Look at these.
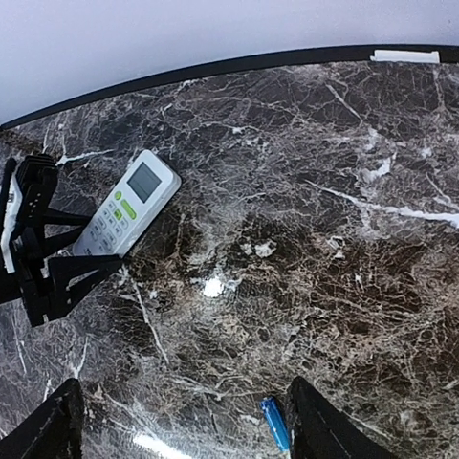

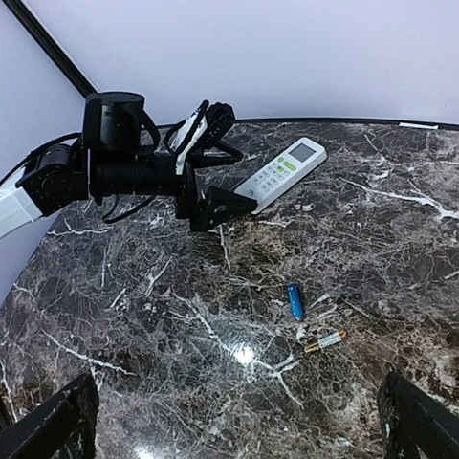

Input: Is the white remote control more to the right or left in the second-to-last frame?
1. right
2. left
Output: 2
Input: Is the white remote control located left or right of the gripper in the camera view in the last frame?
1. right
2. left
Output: 1
